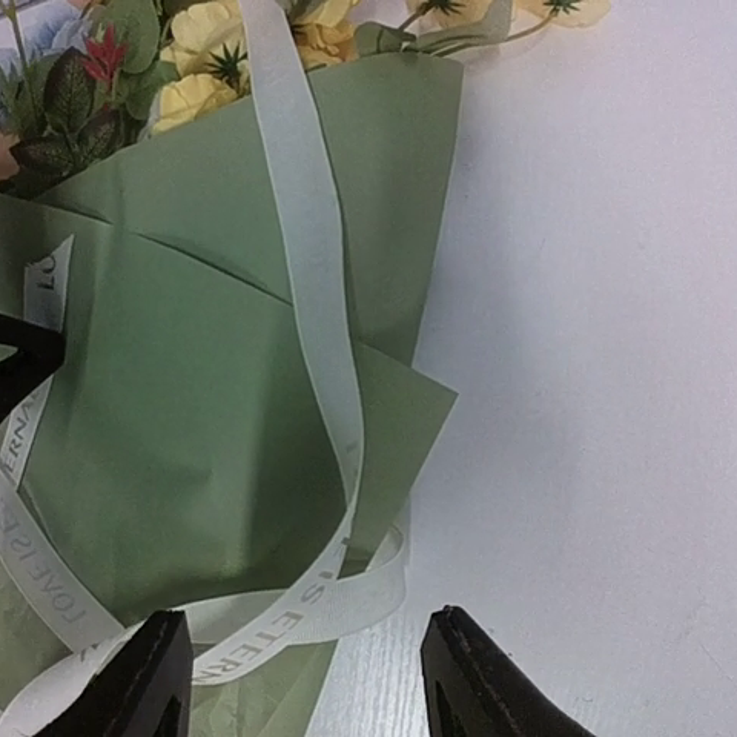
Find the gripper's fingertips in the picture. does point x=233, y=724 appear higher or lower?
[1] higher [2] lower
[2] lower

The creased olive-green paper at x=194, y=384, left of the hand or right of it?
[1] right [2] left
[2] left

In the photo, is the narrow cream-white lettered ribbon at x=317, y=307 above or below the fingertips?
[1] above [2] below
[1] above

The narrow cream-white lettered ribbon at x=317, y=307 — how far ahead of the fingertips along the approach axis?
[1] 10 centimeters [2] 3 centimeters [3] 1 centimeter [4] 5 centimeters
[1] 10 centimeters

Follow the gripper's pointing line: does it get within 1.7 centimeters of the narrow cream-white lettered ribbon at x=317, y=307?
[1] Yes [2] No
[2] No

